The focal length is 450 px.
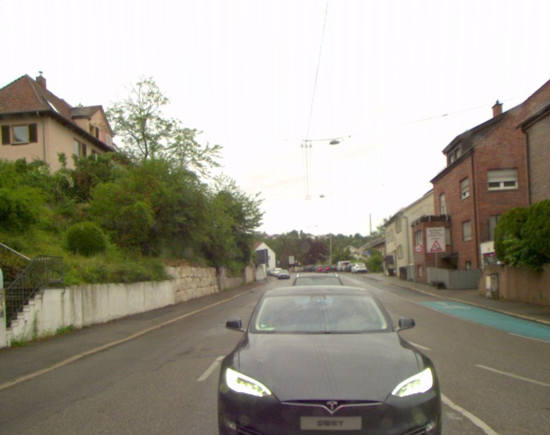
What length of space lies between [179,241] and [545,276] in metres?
21.3

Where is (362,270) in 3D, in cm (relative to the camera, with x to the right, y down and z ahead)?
(1339, 844, 7013)

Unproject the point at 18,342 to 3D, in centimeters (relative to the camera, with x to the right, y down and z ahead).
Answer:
(-654, 317, 1103)

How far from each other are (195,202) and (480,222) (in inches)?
714

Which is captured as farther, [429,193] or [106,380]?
[429,193]

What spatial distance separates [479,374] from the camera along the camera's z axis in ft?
24.2

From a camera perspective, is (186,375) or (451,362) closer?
(186,375)

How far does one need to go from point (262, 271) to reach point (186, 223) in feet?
139

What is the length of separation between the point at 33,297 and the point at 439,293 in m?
22.1

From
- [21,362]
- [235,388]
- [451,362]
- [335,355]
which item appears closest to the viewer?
[235,388]

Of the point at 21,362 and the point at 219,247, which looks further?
the point at 219,247

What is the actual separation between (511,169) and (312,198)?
18.2 metres

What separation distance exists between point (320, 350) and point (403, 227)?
1685 inches

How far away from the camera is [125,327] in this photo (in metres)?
15.2

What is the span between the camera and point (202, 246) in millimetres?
34930

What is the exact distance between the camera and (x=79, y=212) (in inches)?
903

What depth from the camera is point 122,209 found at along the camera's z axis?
69.5 feet

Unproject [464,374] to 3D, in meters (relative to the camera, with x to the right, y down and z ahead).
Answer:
(3.15, 2.62, 7.33)

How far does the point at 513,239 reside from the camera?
1794cm

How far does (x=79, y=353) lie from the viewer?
34.4 feet

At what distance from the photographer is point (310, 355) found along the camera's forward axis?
4184mm

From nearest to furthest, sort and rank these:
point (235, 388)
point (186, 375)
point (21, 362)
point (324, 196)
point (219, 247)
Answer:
point (235, 388) < point (186, 375) < point (21, 362) < point (219, 247) < point (324, 196)

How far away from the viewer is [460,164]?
32239 mm
